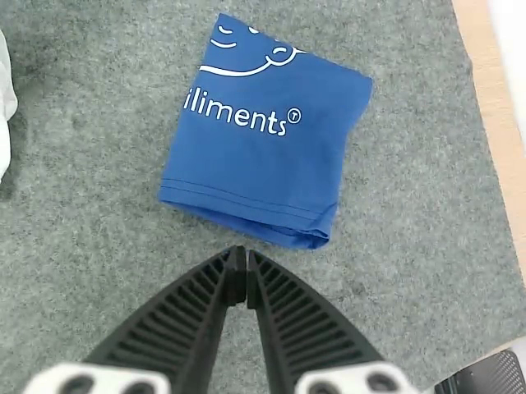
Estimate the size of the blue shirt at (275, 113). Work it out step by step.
Real size ≈ 15.4 cm
Edge pixels: (235, 229), (298, 49)
Apparent size = √((298 − 235)² + (229 − 49)²) = 191 px
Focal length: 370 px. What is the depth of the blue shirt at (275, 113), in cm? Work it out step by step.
Distance from the camera = focal length × real size ÷ apparent size = 370 × 15.4 ÷ 191 = 29.8 cm
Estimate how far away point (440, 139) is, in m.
0.365
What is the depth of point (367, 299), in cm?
32.2
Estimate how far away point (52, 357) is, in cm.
25.2
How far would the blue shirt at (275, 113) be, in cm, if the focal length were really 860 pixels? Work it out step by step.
Distance from the camera = focal length × real size ÷ apparent size = 860 × 15.4 ÷ 191 = 69.3 cm
